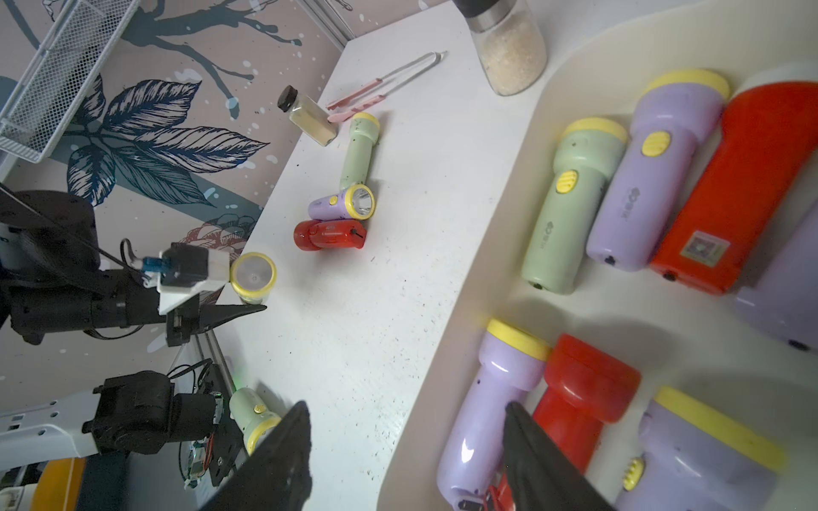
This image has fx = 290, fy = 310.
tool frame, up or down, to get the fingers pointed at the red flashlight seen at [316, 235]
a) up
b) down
b
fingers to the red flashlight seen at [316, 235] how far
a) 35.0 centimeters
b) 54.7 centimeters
a
